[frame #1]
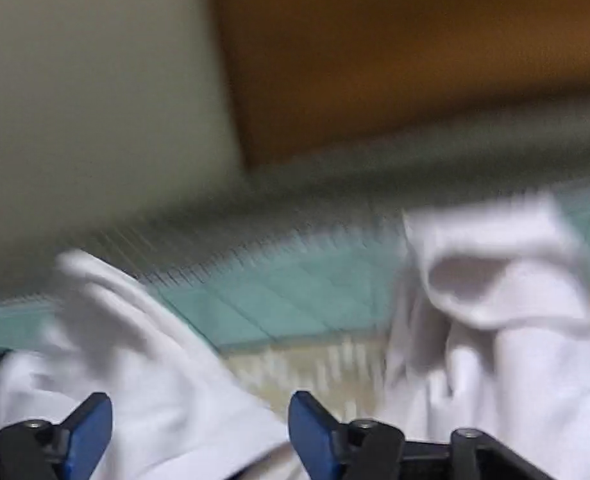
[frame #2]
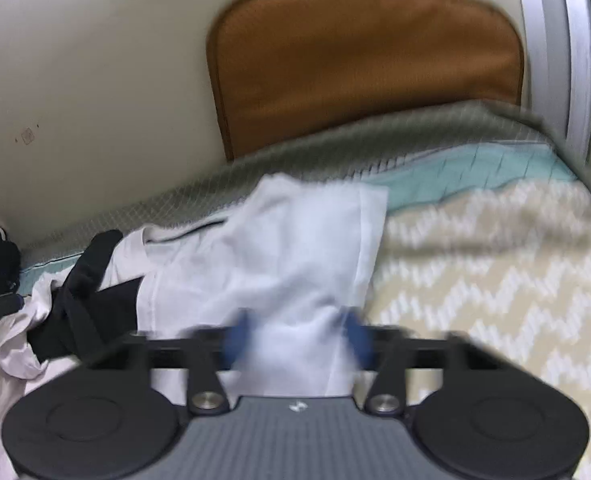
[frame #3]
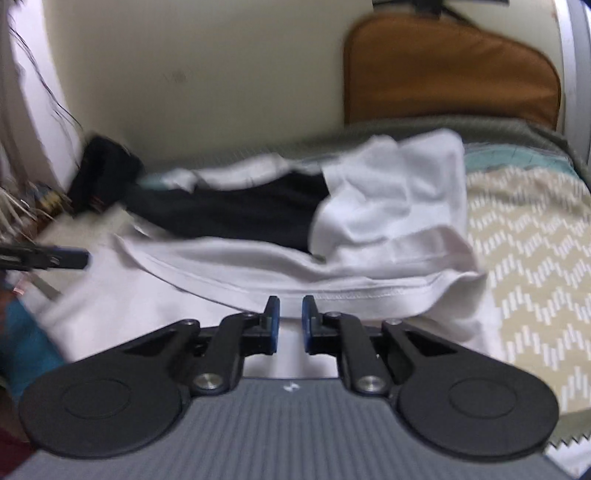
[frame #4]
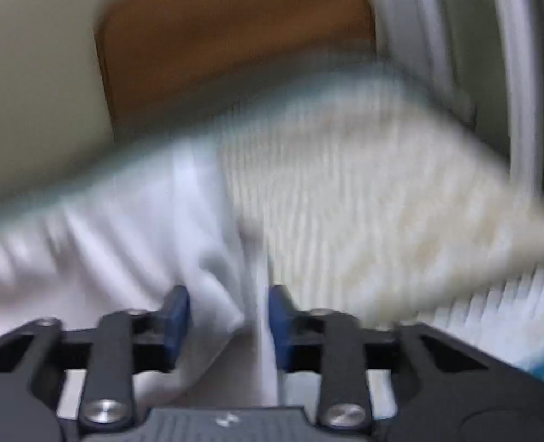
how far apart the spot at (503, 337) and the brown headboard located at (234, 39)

The distance is about 18.4 inches.

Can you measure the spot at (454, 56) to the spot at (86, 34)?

Approximately 19.6 inches.

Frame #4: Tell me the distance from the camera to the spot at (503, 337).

It's 5.3 inches away.

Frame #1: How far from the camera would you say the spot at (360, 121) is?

The depth is 12.7 inches.

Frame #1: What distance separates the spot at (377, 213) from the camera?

13.0 inches.

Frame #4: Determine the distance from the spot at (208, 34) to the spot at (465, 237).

Approximately 16.5 inches.

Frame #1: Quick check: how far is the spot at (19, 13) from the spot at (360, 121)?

Looks like 10.3 inches.

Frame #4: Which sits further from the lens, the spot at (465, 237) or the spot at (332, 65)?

Farther: the spot at (332, 65)

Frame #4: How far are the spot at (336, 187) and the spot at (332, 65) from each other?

Approximately 11.3 inches.

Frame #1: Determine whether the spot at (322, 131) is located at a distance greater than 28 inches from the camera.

Nope

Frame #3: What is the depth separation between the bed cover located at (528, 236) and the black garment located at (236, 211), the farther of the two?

It's 4.2 inches farther away.

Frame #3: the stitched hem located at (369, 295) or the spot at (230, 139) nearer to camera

Looks like the stitched hem located at (369, 295).

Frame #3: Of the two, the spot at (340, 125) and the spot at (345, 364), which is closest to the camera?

The spot at (345, 364) is closest.

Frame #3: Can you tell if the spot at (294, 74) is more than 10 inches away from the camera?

Yep

